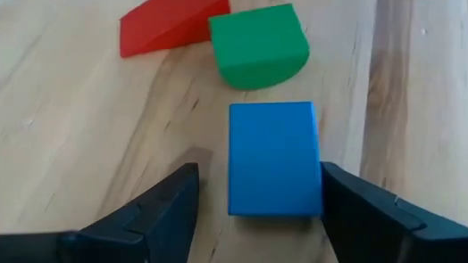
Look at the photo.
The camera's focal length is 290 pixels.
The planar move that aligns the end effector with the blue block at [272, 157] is 0.3 centimeters right and 1.1 centimeters up.
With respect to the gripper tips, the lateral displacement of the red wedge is 3.8 centimeters left.
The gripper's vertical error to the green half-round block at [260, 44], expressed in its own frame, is 4.5 centimeters up.
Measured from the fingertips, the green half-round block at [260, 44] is 5.4 centimeters away.
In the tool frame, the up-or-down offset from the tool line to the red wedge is 5.5 centimeters up.
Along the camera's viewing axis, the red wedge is 14.1 centimeters out.
